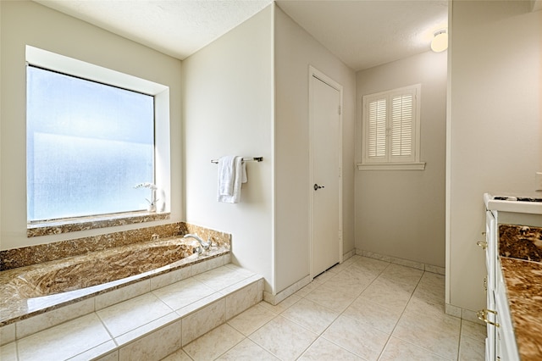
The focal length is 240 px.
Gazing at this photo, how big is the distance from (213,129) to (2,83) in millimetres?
1632

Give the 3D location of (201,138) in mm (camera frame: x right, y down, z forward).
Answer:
(-799, -480, 2699)

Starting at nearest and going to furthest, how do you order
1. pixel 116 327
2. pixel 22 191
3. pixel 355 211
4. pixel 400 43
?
pixel 116 327 < pixel 22 191 < pixel 400 43 < pixel 355 211

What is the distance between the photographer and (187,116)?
2.88 metres

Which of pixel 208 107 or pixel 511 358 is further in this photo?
pixel 208 107

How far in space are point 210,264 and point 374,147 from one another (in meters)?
2.41

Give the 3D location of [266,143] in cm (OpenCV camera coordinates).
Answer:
(-4, -32, 204)

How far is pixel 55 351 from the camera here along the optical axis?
1228 millimetres

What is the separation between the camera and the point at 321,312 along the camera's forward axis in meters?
1.91

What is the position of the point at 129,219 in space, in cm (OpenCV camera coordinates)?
(-153, 43, 255)

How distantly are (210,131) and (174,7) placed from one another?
1.10 meters

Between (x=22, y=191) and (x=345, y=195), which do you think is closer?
(x=22, y=191)

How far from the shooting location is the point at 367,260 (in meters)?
3.02

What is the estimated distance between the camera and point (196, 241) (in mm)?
2564

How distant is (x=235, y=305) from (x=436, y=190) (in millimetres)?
2416

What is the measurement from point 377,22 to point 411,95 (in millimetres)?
991

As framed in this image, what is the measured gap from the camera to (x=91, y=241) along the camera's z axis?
229 cm

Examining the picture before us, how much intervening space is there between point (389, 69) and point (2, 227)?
13.5 feet

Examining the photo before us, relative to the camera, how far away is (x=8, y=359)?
1164 mm

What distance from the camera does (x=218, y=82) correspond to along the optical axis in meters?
2.46

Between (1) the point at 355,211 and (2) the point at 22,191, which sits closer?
(2) the point at 22,191

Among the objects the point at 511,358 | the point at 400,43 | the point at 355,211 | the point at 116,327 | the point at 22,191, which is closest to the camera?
the point at 511,358

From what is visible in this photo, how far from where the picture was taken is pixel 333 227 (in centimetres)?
279
